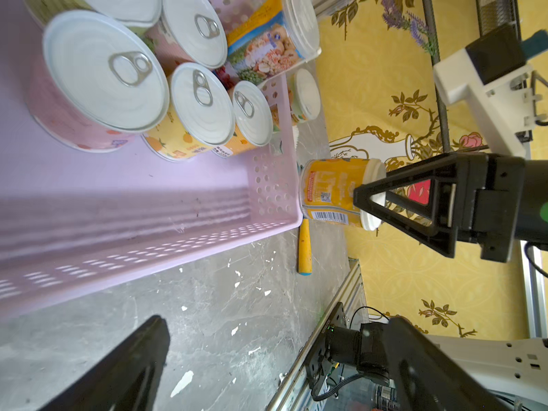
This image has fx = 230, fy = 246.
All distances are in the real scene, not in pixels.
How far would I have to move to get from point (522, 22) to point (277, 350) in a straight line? A straight line from point (522, 22) to point (277, 350) would be 76.5 cm long.
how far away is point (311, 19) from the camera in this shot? Point (311, 19) appears at a camera distance of 24.5 cm.
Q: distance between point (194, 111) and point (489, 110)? Point (194, 111) and point (489, 110) are 23.2 cm apart.
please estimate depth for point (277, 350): Along the camera's viewing axis, point (277, 350) is 37.3 cm out.
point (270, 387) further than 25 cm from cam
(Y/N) Y
